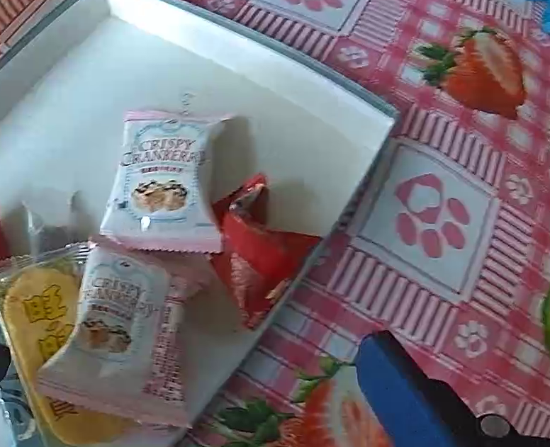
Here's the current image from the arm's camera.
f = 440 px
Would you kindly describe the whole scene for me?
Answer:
A shallow white box holds several wrapped snacks, including two pale packets labelled "Crispy Cranberry", a yellow snack in a clear wrapper and something in shiny red wrapping. It rests on a pink and white cloth printed with strawberries and paw prints. Part of a blue and black gripper shows at the lower right.
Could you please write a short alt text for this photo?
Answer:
Wrapped snacks sit in a white tray on a pink patterned tablecloth.
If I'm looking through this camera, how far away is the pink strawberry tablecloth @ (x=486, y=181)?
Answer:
232 millimetres.
